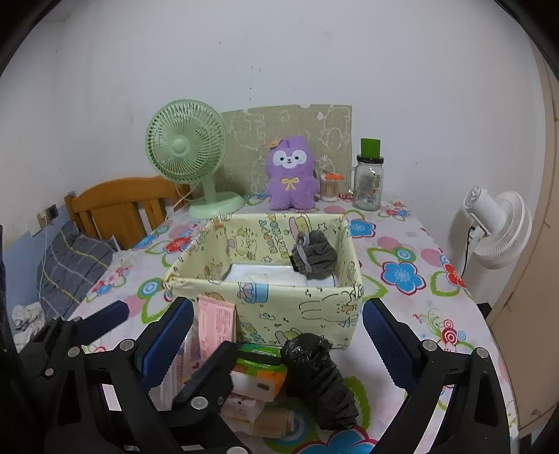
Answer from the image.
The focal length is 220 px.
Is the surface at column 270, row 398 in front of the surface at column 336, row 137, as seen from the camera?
yes
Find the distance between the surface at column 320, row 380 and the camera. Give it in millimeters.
164
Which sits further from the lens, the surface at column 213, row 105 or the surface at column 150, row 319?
surface at column 213, row 105
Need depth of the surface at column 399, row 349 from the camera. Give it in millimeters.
69
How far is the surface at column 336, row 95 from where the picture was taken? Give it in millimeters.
516
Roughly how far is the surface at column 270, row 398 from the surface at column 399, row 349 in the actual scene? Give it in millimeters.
120
